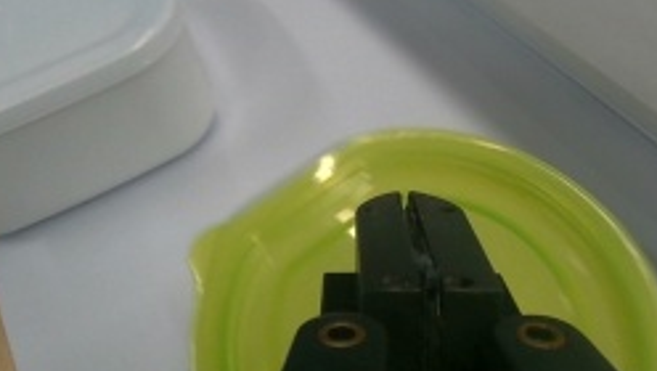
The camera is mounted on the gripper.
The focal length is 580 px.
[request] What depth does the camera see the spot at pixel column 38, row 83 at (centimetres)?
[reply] 19.3 centimetres.
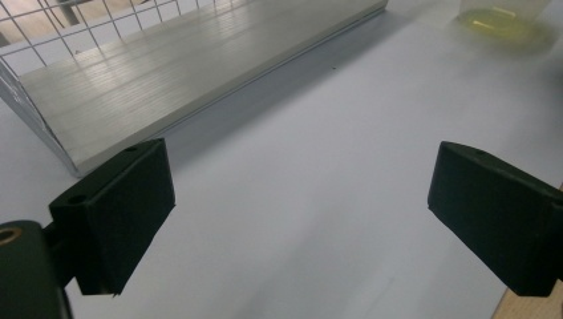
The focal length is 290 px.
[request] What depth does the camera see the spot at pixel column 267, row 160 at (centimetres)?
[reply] 21.7 centimetres.
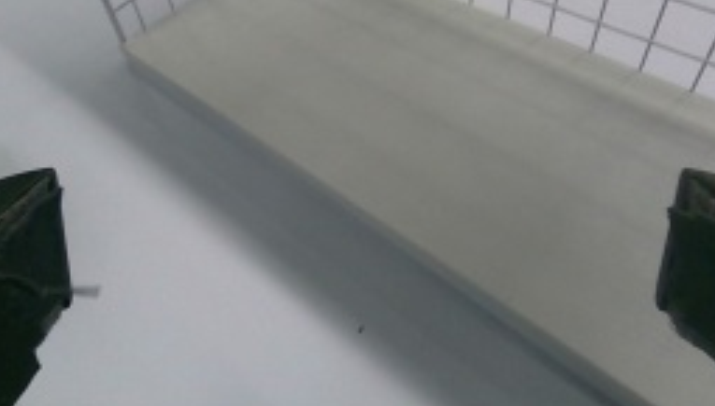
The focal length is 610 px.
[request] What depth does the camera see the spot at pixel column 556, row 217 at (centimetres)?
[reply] 26.8 centimetres.
